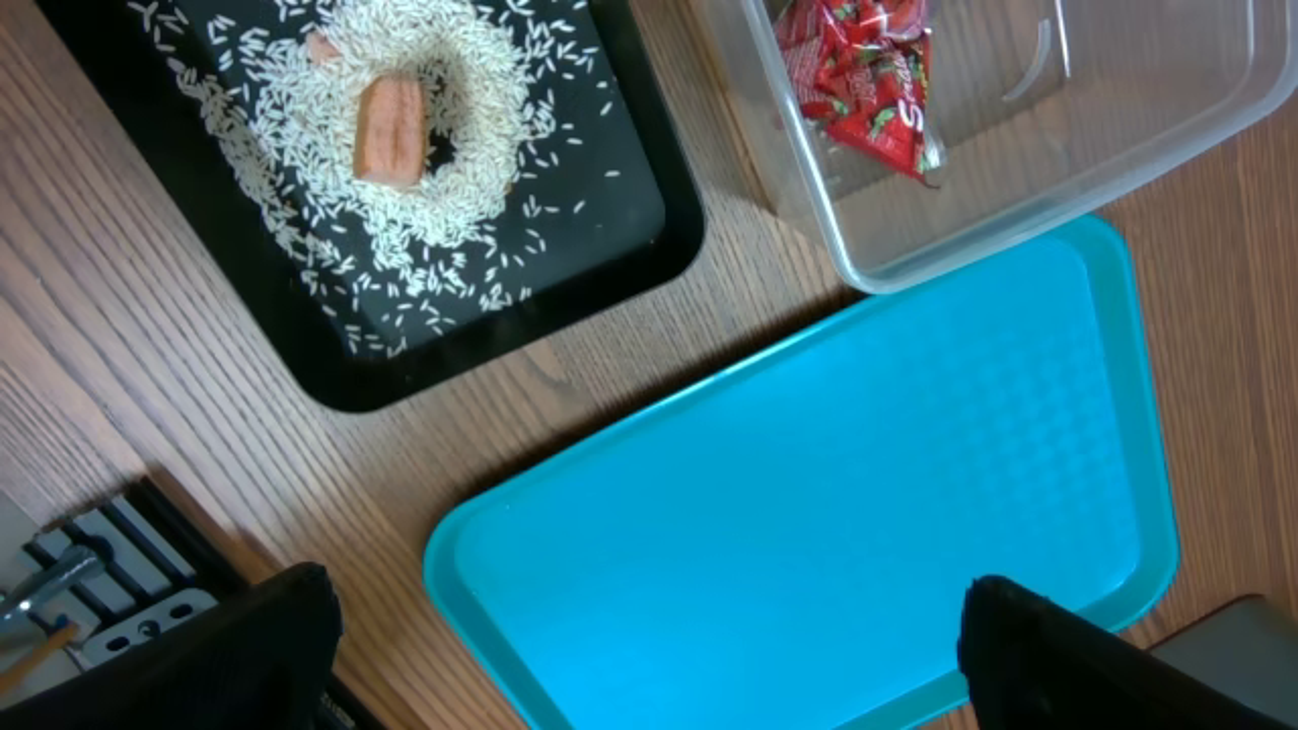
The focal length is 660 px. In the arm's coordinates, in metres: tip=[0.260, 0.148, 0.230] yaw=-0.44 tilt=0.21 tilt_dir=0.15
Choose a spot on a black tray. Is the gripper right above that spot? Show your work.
Black tray: at (601, 272)
Where the gripper would land: (565, 273)
Gap right in the image: about 0.017 m
Gap up in the image: about 0.000 m
Image right, in the arm's axes = (cos(yaw), sin(yaw)) = (cos(-0.44), sin(-0.44)) = (0.905, -0.426)
Image up, in the arm's axes = (-sin(yaw), cos(yaw)) = (0.426, 0.905)
Move = gap right * image right + gap up * image up = 0.017 * (0.905, -0.426) + 0.000 * (0.426, 0.905) = (0.015, -0.007) m
Goal = tip + move = (0.260, 0.148) + (0.015, -0.007) = (0.275, 0.141) m
Distance to move = sqrt(0.015^2 + (-0.007)^2) = 0.017 m
Lined up (within 0.02 m)? 0.017 < 0.02, so yes
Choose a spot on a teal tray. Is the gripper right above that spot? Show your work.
Teal tray: at (704, 578)
Where the gripper would land: (565, 273)
Gap right in the image: about 0.076 m
Gap up in the image: about -0.184 m
Image right, in the arm's axes = (cos(yaw), sin(yaw)) = (cos(-0.44), sin(-0.44)) = (0.905, -0.426)
Image up, in the arm's axes = (-sin(yaw), cos(yaw)) = (0.426, 0.905)
Move = gap right * image right + gap up * image up = 0.076 * (0.905, -0.426) + (-0.184) * (0.426, 0.905) = (-0.010, -0.199) m
Goal = tip + move = (0.260, 0.148) + (-0.010, -0.199) = (0.250, -0.051) m
Distance to move = sqrt((-0.010)^2 + (-0.199)^2) = 0.199 m
Lined up (within 0.02 m)? 0.199 >= 0.02, so no
